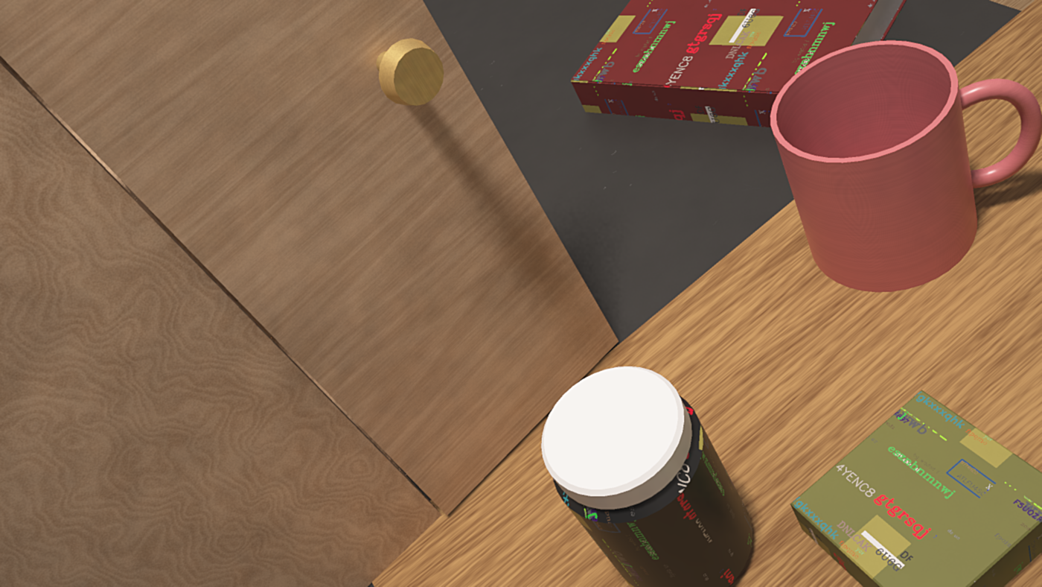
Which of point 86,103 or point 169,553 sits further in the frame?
point 169,553

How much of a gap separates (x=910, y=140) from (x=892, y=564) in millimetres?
194

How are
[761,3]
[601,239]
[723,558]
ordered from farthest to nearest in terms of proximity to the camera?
[761,3]
[601,239]
[723,558]

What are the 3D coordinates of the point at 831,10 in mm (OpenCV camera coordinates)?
(211, -192, 653)

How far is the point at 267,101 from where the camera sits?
0.391 m

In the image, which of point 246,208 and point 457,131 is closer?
point 246,208

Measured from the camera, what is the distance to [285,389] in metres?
0.458

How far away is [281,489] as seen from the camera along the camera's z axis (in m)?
0.481

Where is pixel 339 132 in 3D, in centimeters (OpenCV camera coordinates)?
(-7.9, -7.0, 41.6)

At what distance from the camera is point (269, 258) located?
0.419 meters

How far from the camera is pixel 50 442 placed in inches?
15.84

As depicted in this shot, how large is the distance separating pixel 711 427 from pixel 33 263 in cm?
33.6

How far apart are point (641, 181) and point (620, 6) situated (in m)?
0.233

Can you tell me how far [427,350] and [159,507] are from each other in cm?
14.7

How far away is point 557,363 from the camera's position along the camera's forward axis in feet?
1.822

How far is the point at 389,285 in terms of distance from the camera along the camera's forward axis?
0.463m

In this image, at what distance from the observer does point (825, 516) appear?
0.429 meters

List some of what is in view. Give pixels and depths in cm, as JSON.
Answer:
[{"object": "jar", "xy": [647, 481], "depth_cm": 38.4}]
